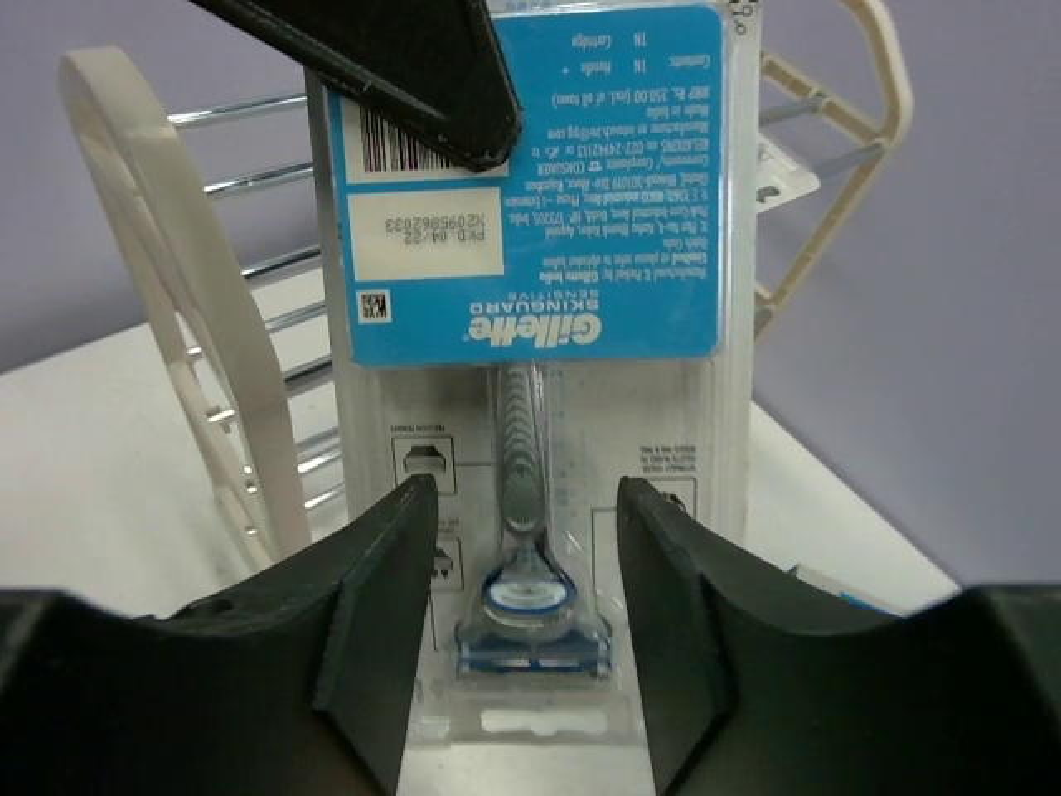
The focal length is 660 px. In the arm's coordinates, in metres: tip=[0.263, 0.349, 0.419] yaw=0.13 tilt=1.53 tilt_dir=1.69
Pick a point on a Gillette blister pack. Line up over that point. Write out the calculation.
Gillette blister pack: at (542, 314)
Where the gripper would land: (514, 478)
Gap right in the picture ≈ 0.000 m
Gap up in the picture ≈ 0.013 m
Picture right, in the arm's axes = (cos(yaw), sin(yaw)) = (cos(0.13), sin(0.13)) = (0.992, 0.130)
Picture up, in the arm's axes = (-sin(yaw), cos(yaw)) = (-0.130, 0.992)
Move = gap right × picture right + gap up × picture up = 0.000 × (0.992, 0.130) + 0.013 × (-0.130, 0.992) = (-0.002, 0.013) m
Target = tip + move = (0.263, 0.349) + (-0.002, 0.013) = (0.261, 0.362) m
Distance to move = √((-0.002)² + 0.013²) = 0.013 m
Lined up to begin with (within 0.02 m)? 0.013 < 0.02, so yes
